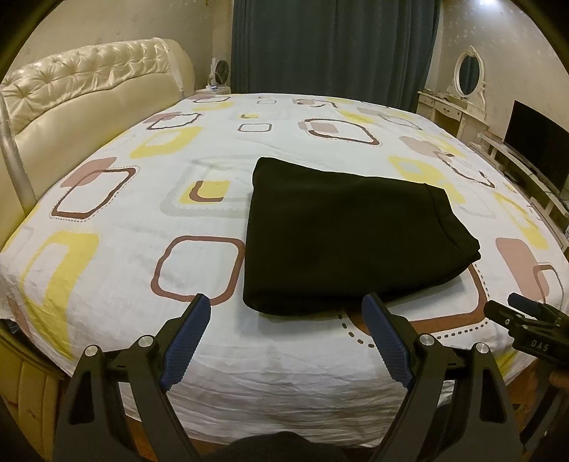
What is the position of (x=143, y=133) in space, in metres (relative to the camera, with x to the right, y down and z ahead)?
(-0.565, -0.412, 0.652)

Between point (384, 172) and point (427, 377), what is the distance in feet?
1.542

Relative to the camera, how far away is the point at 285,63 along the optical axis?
6.868ft

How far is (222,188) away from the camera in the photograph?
36.4cm

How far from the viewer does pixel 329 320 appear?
199 millimetres

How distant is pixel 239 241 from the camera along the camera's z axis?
0.273m

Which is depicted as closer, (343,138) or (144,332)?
(144,332)

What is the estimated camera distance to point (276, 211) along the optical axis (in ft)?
0.778

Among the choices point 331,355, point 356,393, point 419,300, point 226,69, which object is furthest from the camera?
point 226,69

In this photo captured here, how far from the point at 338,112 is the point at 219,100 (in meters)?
0.732

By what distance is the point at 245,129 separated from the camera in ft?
2.009

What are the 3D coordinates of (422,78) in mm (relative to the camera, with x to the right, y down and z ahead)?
(1957, -2292, 2030)

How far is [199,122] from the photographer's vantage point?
0.711 metres

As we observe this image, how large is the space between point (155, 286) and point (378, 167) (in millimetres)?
491

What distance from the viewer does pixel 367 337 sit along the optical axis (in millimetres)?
186

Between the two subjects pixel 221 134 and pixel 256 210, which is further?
pixel 221 134

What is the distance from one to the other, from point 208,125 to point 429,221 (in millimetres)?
728
